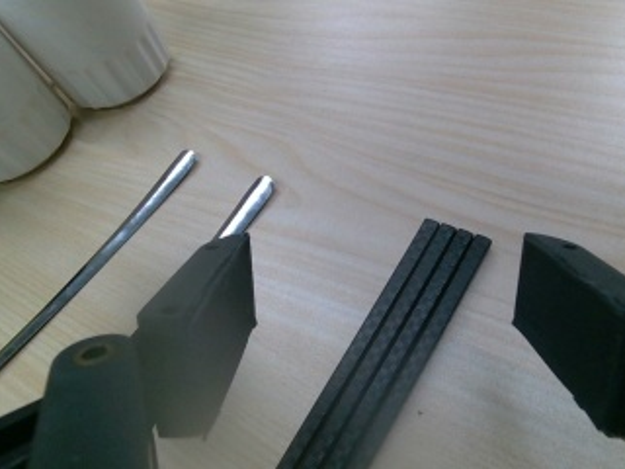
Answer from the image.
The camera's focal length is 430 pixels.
the chopsticks at (395,331) distance from the point at (245,75):
0.166 m.
the chopsticks at (395,331) camera range:
0.138 m.
the point at (504,294) camera range:
0.139 m.
the point at (475,352) depth estimate:
0.131 m.
which farther the point at (219,172) vs the point at (245,75):
The point at (245,75).
distance camera to the point at (415,370):
0.130 m.
